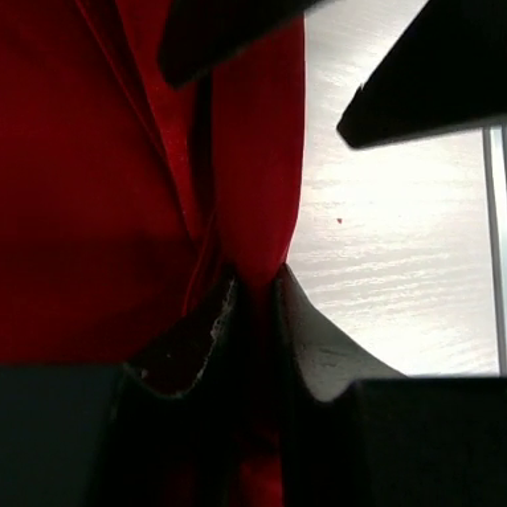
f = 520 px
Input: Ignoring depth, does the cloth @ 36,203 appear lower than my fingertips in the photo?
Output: No.
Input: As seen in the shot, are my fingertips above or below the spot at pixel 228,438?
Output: The fingertips appear above the spot at pixel 228,438 in the shot.
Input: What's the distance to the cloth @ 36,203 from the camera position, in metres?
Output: I'd estimate 0.123 m.
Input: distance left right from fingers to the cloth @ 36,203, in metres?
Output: Should be 0.051 m to the left.
